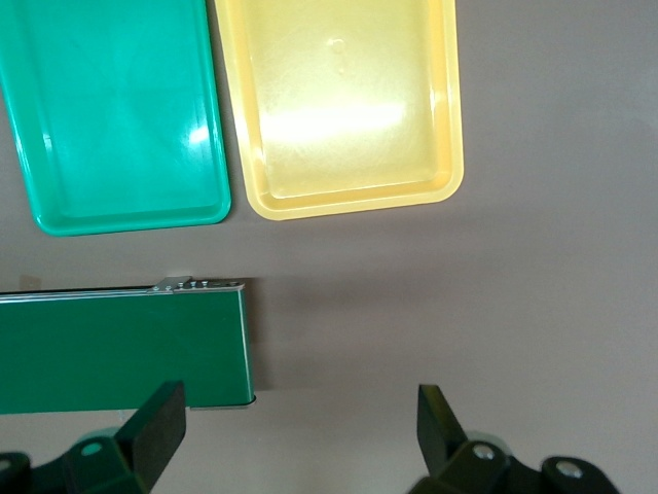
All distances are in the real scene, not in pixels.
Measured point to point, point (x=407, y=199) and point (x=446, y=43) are 18 centimeters apart.
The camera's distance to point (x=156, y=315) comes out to 47 centimeters.
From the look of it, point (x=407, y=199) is 49 centimeters from the camera.
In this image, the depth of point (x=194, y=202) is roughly 51 centimeters.
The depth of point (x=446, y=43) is 45 centimeters.
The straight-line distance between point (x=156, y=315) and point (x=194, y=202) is 15 centimeters.
